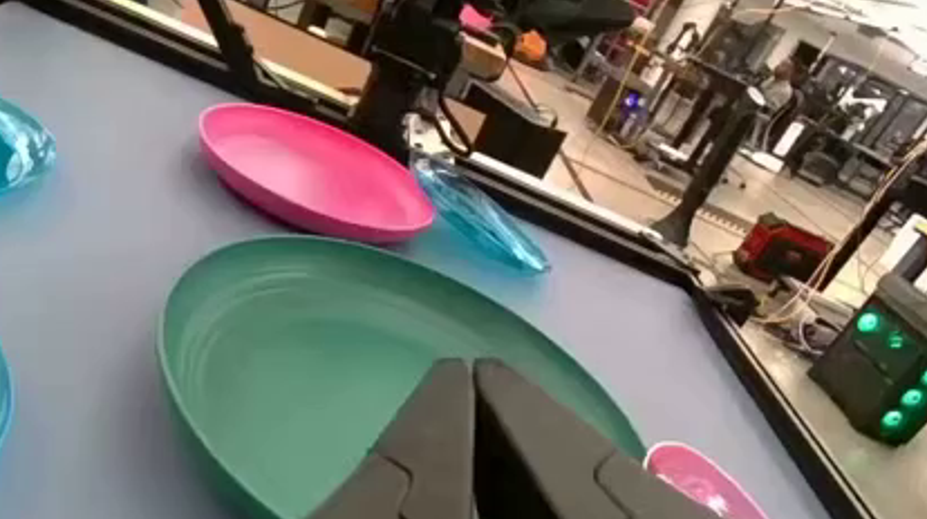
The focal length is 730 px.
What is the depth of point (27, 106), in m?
0.509
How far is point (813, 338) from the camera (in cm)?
338.2
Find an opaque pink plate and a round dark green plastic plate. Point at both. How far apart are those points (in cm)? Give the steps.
Opaque pink plate: pixel (303, 171), depth ≈ 60.9 cm
Round dark green plastic plate: pixel (310, 321), depth ≈ 40.4 cm
Gap in the image plane ≈ 11.9 cm
Depth gap = 60.9 - 40.4 = 20.5 cm
Straight-line distance = sqrt(gap in the image plane^2 + depth gap^2) = sqrt(11.9^2 + 20.5^2) = 23.7 cm
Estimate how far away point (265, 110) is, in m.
0.639
